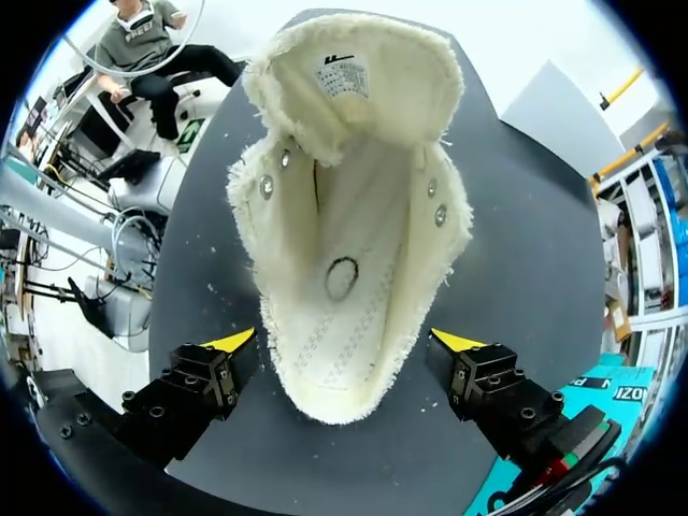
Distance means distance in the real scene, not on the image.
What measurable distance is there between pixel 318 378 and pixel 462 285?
14.0cm

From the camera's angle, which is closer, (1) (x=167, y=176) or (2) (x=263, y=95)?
(2) (x=263, y=95)

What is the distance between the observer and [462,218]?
7.8cm

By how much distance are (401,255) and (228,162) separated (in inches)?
6.98

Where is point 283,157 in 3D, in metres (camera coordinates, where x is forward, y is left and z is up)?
(0.093, 0.028, 0.044)

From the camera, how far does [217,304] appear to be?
0.157 metres

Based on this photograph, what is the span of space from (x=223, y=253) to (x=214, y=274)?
19 mm

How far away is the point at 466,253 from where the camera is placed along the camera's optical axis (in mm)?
184

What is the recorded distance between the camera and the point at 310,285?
0.159m

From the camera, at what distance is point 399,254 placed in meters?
0.167

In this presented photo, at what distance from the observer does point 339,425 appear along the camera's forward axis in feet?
0.474

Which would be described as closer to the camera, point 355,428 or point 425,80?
point 425,80

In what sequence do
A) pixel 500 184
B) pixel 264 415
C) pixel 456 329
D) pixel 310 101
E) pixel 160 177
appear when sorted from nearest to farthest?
pixel 310 101, pixel 264 415, pixel 456 329, pixel 500 184, pixel 160 177

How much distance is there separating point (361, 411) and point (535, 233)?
26.1cm

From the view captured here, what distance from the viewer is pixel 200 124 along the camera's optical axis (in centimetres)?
101.5

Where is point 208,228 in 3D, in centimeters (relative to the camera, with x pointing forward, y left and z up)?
(16.9, 11.8, 2.3)

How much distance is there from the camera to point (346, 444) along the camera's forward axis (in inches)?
5.53

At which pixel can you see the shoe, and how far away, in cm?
(344, 215), 17.3 cm
